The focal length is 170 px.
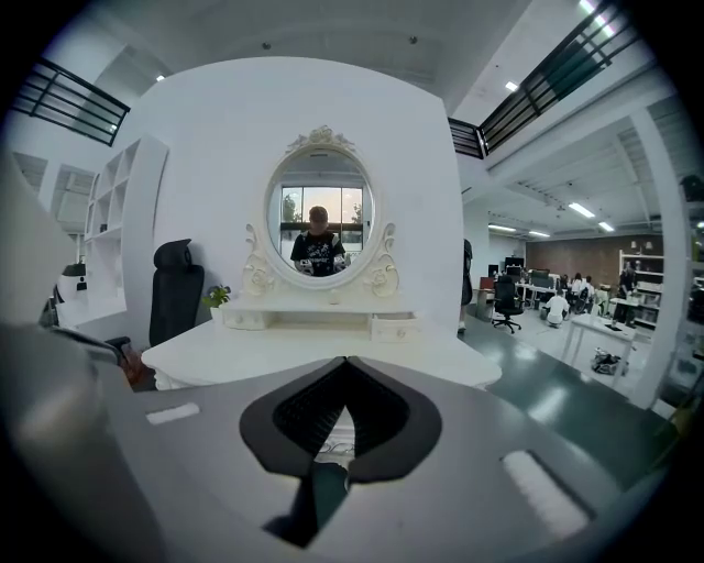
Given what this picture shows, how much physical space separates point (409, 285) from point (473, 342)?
232.4 cm

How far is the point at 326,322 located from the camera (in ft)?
2.172

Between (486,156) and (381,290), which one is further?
(486,156)

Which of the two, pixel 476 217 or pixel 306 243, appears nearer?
pixel 306 243

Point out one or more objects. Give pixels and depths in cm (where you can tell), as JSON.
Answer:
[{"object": "worktop", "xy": [254, 353], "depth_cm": 40.6}, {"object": "oval mirror", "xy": [320, 219]}]

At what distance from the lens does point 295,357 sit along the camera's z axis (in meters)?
0.404

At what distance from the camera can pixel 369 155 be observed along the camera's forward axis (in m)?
0.614

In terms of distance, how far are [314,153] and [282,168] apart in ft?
0.509

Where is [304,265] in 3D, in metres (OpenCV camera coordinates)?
(-0.195, -0.050, 0.671)

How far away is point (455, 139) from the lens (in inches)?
80.01

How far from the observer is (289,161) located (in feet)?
2.010

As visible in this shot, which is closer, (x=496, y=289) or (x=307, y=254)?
(x=307, y=254)

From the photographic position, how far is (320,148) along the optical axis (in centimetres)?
61.3

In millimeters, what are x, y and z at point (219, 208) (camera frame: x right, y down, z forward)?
(-628, -330, 637)

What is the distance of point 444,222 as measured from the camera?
2.238ft

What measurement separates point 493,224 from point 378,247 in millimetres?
4337

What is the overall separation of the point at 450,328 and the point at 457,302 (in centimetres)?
13.1

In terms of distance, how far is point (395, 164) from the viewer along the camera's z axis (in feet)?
2.070
